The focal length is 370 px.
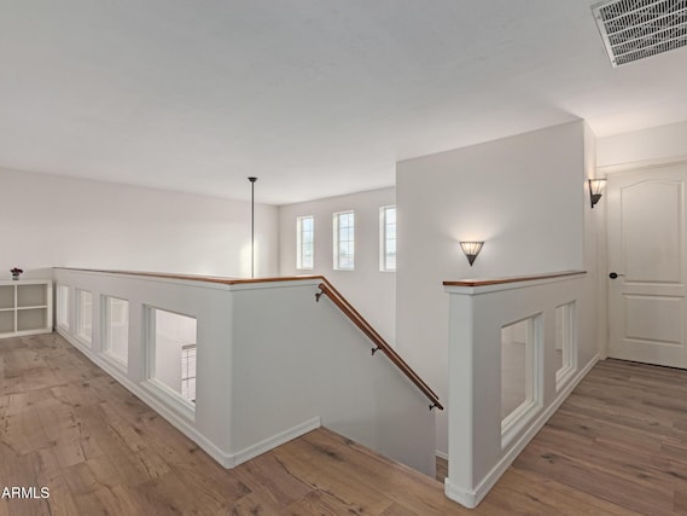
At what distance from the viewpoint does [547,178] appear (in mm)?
3694

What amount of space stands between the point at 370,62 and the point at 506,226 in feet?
7.85

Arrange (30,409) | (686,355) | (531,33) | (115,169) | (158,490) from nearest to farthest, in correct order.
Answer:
(158,490), (531,33), (30,409), (686,355), (115,169)

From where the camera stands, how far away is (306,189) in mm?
6850

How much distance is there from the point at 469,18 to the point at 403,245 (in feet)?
10.1

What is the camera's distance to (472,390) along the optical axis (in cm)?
176

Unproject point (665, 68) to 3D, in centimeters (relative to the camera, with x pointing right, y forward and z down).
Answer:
(232, 262, -136)

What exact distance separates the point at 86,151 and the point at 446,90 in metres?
4.26

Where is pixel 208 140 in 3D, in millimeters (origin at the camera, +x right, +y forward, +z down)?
(-1500, 4138, -1302)

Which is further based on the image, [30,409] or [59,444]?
[30,409]

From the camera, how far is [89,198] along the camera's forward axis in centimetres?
605

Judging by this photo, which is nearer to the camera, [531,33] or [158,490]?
[158,490]

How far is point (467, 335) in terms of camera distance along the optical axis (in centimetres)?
176

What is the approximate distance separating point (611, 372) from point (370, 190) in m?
4.68

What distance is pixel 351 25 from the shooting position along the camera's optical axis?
7.03 ft

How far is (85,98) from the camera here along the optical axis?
3.07 m

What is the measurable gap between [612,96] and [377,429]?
132 inches

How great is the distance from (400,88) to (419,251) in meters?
2.30

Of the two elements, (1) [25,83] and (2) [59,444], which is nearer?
(2) [59,444]

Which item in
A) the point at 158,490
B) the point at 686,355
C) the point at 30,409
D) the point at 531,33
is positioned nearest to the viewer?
the point at 158,490

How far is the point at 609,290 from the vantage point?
408cm

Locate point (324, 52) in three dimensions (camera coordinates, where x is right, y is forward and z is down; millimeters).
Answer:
(-124, 2403, -1333)

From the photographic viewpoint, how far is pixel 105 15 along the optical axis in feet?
6.70
